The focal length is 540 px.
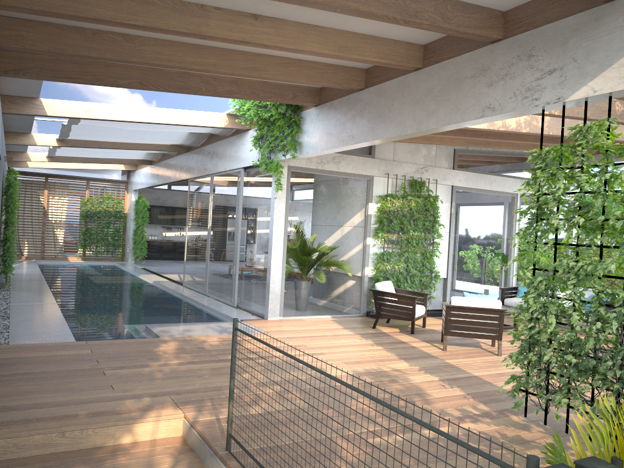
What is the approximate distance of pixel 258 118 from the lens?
9.58 meters

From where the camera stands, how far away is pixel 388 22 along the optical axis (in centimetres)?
452

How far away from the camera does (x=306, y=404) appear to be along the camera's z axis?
15.8ft

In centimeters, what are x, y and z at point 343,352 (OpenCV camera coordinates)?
(41, 153, 699)

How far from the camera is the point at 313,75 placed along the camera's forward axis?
21.7ft

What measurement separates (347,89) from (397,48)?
5.24ft

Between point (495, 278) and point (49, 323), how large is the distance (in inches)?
348

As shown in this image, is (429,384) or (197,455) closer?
(197,455)

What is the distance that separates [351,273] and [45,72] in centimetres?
598

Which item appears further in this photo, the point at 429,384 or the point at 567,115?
the point at 567,115

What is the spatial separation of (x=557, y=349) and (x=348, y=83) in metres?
4.06

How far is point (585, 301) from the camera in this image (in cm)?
426

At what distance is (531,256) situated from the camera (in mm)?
4666

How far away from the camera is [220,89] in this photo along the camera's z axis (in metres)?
7.26

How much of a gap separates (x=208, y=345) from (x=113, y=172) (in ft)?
51.2

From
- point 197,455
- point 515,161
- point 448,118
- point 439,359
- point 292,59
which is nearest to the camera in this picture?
point 197,455

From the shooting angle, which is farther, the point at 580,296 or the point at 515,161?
the point at 515,161

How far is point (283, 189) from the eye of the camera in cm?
925

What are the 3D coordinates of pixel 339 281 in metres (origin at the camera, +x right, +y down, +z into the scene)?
(0.51, 0.88, 9.92)

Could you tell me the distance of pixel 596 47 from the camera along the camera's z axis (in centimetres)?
416

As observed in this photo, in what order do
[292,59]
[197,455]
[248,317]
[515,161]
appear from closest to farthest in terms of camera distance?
1. [197,455]
2. [292,59]
3. [248,317]
4. [515,161]

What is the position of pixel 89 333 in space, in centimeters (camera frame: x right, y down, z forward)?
(-317, 142, 772)

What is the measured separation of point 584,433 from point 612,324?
2340 millimetres
